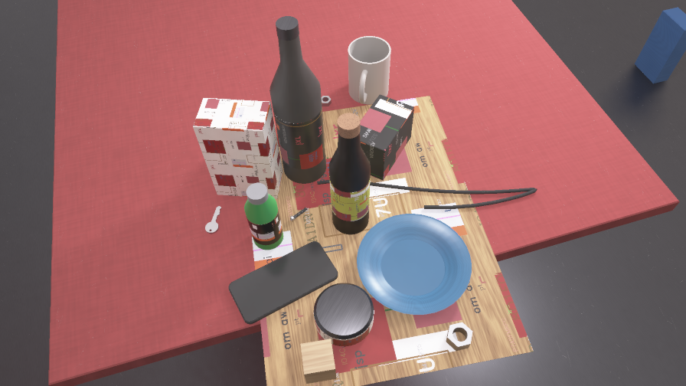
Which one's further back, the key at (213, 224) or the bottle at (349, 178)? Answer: That would be the key.
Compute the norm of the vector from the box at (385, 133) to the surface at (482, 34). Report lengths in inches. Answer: Estimated: 17.1 inches.
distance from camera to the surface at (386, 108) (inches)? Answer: Approximately 36.1 inches.
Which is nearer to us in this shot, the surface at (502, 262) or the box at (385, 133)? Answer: The closer one is the box at (385, 133).
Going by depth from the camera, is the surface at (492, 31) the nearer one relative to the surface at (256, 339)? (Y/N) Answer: Y.
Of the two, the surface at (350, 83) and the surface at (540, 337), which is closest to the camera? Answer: Going with the surface at (350, 83).
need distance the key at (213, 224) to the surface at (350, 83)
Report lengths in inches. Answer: Around 14.8 inches.
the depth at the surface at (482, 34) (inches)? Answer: 45.4 inches.
